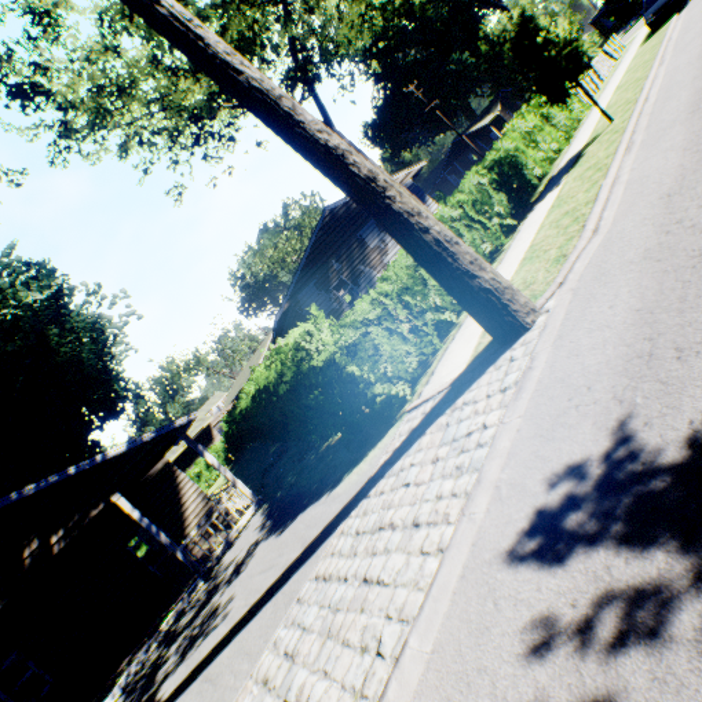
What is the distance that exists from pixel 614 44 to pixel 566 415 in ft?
115

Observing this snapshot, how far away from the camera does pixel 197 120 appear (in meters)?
20.1

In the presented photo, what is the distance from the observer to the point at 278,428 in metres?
16.4

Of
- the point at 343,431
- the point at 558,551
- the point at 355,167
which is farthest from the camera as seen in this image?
the point at 343,431

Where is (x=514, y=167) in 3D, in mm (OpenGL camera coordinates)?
(6047, 6865, -16107)

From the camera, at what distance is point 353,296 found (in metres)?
44.7

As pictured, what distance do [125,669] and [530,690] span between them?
534 inches

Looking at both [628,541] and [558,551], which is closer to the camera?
[628,541]

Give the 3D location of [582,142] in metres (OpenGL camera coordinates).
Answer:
(8.19, 7.41, -15.34)

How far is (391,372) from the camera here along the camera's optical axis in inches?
378

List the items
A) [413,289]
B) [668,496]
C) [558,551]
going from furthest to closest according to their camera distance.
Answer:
[413,289], [558,551], [668,496]

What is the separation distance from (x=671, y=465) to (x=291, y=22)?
19.3 metres

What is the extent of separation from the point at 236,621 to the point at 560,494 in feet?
23.1

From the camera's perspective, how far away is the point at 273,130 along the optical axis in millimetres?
7007

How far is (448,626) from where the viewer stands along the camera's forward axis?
12.9ft

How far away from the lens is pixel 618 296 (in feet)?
18.5

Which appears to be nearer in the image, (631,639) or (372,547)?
(631,639)

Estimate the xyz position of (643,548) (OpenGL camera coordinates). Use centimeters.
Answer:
(190, -128, -301)

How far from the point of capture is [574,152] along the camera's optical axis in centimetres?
1525

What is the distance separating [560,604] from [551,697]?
561 mm

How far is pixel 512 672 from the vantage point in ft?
10.3

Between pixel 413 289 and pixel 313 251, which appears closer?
pixel 413 289

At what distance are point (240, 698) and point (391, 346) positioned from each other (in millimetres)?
6477
